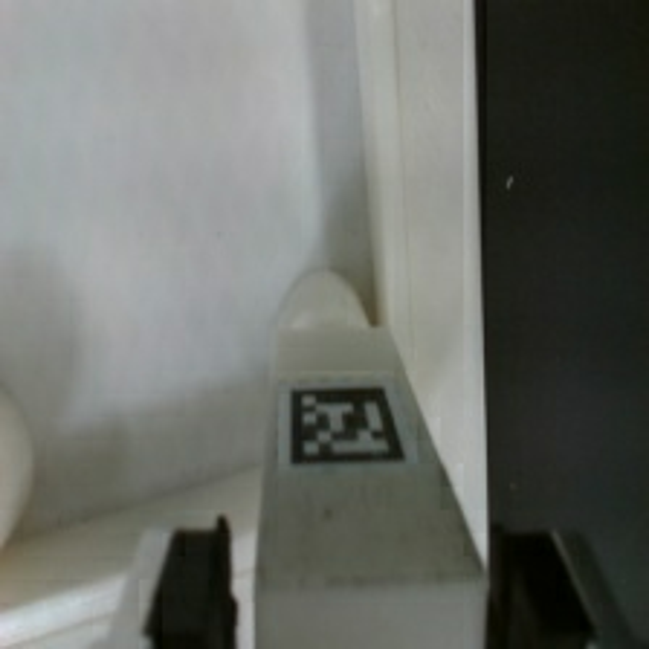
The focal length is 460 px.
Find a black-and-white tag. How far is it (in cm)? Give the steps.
Pixel: (349, 427)
Opposite edges: (291, 425), (392, 425)
Size in pixels = 392 - 291 = 101 px
True size ≈ 2.0 cm
Distance from the camera = focal length * true size / size in pixels = 460 * 2.0 / 101 = 9.1 cm
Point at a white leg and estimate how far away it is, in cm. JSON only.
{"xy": [354, 537], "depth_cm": 6.8}
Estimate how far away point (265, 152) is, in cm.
14.4
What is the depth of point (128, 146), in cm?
14.0
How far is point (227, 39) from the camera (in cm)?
13.8
